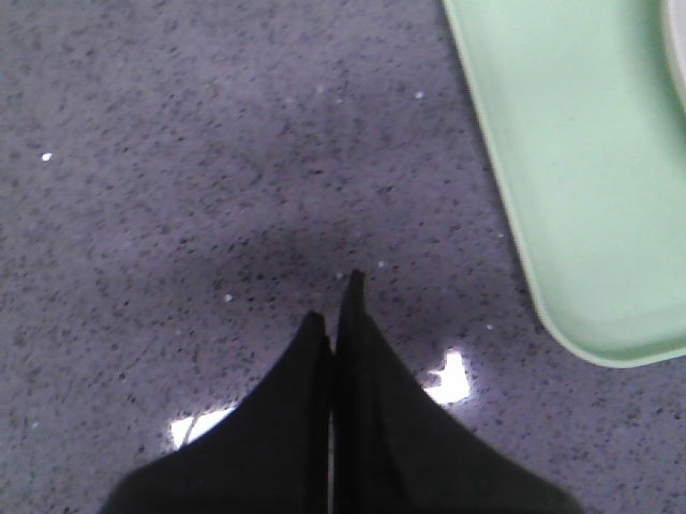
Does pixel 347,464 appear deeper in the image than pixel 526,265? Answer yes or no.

no

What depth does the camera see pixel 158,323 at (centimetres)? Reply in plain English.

The distance from the camera to pixel 158,323 is 23.3 centimetres.

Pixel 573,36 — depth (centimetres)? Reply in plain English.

Pixel 573,36 sits 24.4 centimetres from the camera.

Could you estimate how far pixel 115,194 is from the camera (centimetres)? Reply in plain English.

The distance between the lens and pixel 115,194 is 24.0 centimetres.

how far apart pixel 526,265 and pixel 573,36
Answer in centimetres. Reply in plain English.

Pixel 526,265 and pixel 573,36 sit about 11.0 centimetres from each other.

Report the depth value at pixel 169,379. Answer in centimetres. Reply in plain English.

In camera coordinates, pixel 169,379 has a depth of 23.1 centimetres.

